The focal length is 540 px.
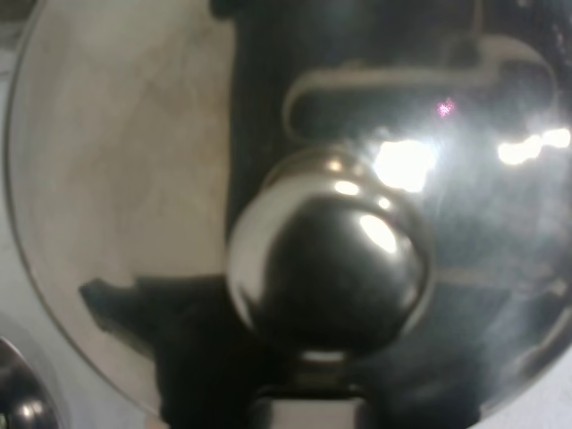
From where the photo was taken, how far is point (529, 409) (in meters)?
0.156

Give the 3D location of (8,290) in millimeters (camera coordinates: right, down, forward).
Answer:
(-92, 23, 179)

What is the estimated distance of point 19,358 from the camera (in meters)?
0.181

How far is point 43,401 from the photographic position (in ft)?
0.600

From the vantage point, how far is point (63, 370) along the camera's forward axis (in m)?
0.180

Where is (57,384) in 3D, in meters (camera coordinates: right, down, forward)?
(-0.077, 0.055, 0.181)

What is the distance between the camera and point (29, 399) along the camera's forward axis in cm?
18.2

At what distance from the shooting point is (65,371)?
0.180 meters

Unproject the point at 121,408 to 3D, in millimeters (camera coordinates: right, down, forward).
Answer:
(-55, 62, 179)

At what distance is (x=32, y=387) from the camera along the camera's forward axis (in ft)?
0.598

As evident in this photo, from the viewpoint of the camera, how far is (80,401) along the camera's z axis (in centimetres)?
18.1

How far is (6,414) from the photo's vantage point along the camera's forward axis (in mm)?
178
